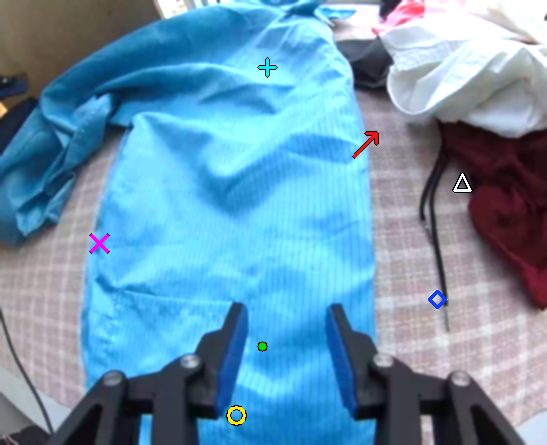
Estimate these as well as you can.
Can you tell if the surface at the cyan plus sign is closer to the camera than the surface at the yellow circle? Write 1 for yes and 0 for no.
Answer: 0
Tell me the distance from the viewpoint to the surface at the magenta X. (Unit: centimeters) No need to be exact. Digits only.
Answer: 24
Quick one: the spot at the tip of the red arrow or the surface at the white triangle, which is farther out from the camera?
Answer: spot at the tip of the red arrow
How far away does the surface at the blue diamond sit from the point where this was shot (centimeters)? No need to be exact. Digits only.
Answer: 18
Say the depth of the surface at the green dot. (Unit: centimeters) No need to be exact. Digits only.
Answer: 18
